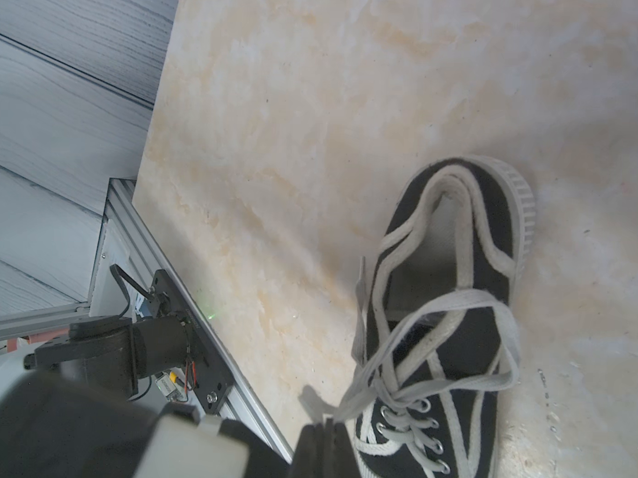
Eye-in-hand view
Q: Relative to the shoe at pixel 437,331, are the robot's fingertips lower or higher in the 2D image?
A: Lower
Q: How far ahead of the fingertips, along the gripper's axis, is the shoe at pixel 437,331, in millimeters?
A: 50 mm
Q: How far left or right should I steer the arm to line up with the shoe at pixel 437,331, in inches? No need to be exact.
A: Right: 2 in
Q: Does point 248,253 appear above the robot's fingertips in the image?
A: Yes
